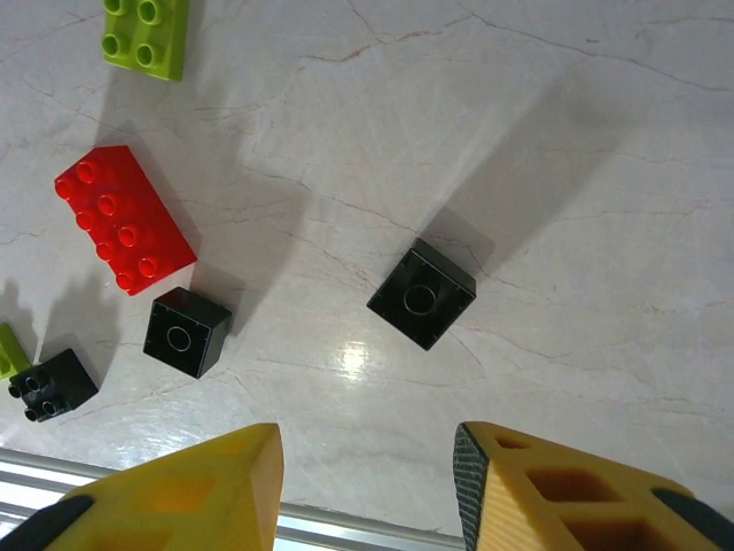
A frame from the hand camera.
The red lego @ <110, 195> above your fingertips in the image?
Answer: yes
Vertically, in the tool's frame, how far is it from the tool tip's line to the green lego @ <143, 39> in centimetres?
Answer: 7.9 up
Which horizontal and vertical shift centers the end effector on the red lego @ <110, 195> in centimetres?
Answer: 11.2 to the left, 1.8 up
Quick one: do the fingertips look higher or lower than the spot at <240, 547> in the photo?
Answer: higher
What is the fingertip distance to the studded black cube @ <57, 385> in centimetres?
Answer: 23.3
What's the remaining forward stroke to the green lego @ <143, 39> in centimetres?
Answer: 14.1
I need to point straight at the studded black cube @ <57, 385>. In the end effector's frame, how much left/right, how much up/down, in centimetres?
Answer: 17.2 to the left, 9.2 down
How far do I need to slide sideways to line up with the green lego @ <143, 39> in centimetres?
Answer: 9.2 to the left
